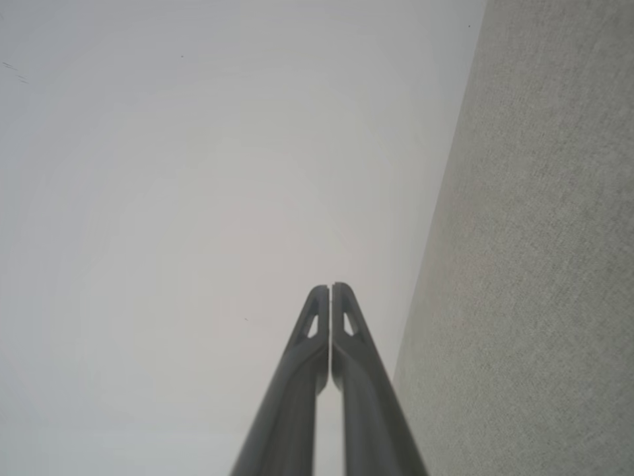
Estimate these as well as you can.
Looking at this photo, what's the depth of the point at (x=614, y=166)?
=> Around 143 millimetres.
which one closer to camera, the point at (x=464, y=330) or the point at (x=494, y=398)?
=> The point at (x=494, y=398).
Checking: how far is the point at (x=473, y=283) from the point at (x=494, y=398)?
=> Around 91 millimetres.
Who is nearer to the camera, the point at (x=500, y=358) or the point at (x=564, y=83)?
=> The point at (x=564, y=83).
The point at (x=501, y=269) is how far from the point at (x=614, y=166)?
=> Around 107 millimetres.
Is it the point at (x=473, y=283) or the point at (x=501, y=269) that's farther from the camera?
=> The point at (x=473, y=283).
